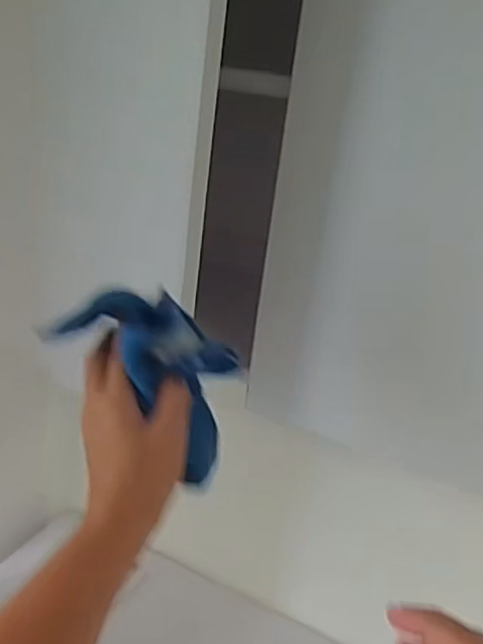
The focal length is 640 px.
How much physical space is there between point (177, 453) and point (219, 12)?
303 mm

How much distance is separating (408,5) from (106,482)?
1.827 feet

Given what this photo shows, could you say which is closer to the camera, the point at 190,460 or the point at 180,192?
the point at 190,460

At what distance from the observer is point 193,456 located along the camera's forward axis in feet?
1.36

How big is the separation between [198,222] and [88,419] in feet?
0.57

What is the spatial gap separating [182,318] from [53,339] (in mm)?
91

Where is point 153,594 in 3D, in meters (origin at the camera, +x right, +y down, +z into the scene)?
(-0.204, 0.631, 1.464)

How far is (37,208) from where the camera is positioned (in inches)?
38.42

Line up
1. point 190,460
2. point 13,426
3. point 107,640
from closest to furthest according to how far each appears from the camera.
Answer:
1. point 190,460
2. point 13,426
3. point 107,640

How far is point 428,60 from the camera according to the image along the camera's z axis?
0.67m

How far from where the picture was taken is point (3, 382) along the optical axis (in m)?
1.03

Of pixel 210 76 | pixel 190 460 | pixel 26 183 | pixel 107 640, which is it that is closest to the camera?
pixel 190 460

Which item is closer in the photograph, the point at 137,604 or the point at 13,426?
the point at 13,426

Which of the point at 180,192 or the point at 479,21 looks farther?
the point at 180,192

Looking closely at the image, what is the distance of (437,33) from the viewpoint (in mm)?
655

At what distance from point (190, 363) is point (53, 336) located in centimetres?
9.7

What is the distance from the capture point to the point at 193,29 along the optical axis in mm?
908

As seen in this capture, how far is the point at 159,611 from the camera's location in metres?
1.46

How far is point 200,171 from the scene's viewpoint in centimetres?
48.6

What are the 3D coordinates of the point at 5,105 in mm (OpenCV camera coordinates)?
(-322, -295, 886)

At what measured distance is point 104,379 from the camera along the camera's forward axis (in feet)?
1.39

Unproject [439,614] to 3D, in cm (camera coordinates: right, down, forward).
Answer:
(11.8, 17.3, 37.4)

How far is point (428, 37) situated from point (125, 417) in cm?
50.9
